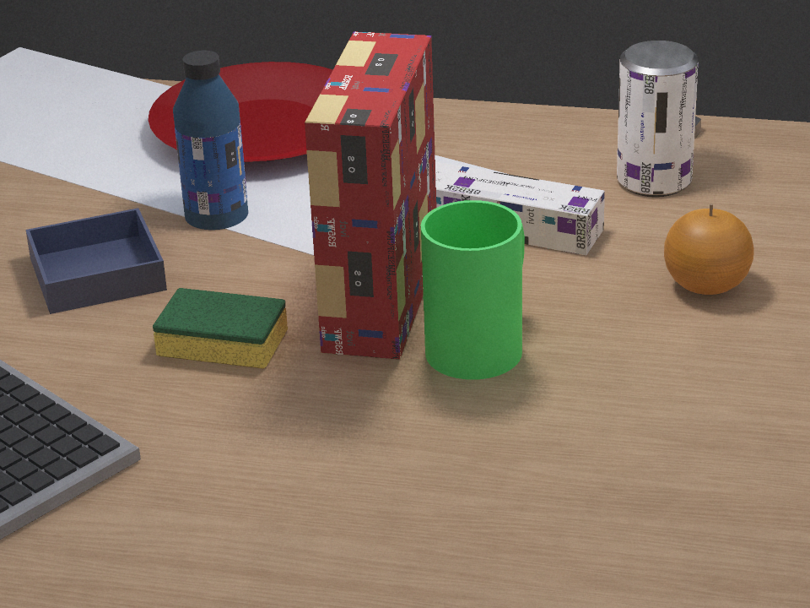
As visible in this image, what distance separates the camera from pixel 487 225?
142.6cm

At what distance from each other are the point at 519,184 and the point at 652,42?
17.4 cm

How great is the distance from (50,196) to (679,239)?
57.2 cm

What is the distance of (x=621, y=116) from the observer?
162.6 centimetres

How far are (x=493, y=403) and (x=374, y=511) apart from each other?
0.494ft

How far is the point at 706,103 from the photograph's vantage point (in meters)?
2.097

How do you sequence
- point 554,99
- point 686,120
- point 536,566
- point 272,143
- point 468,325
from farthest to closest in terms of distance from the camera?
point 554,99 > point 272,143 > point 686,120 > point 468,325 > point 536,566

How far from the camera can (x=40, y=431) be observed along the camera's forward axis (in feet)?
4.430

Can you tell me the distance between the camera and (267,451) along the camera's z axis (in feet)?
4.427

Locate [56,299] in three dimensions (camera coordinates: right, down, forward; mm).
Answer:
(-279, -4, 1512)

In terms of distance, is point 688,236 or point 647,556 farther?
point 688,236

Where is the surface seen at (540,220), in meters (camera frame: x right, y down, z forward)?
(0.112, -0.069, 1.563)

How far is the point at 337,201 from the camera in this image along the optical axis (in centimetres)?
137.7

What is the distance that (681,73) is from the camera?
1582 mm

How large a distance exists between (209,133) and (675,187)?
0.405 metres

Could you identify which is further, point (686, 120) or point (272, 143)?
point (272, 143)

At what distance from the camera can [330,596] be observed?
1.214m
